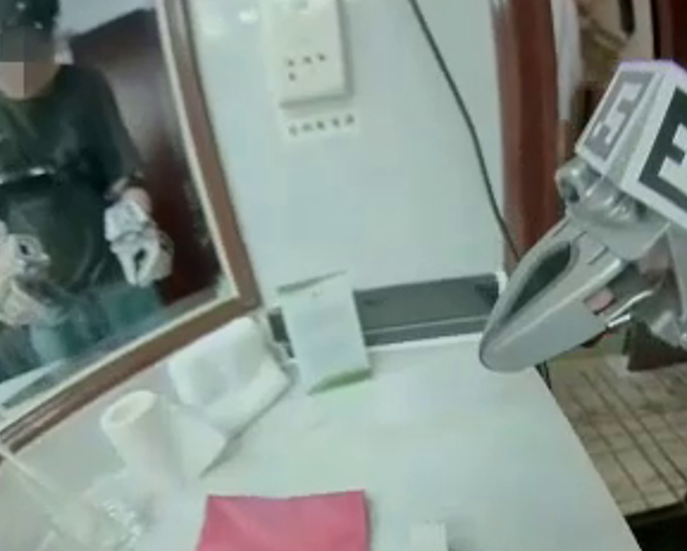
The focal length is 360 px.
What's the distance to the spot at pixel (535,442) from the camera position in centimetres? 28.9 cm
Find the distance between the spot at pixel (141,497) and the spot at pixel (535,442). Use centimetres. 43.1 cm
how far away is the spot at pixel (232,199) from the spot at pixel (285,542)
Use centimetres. 41.6 cm
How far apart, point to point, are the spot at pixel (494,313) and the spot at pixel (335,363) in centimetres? 27.5 cm
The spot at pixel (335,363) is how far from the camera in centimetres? 46.3 cm
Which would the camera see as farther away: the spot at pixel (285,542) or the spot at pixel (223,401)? the spot at pixel (223,401)
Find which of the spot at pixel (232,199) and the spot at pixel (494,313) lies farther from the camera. the spot at pixel (232,199)
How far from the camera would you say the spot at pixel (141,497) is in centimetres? 32.7 cm
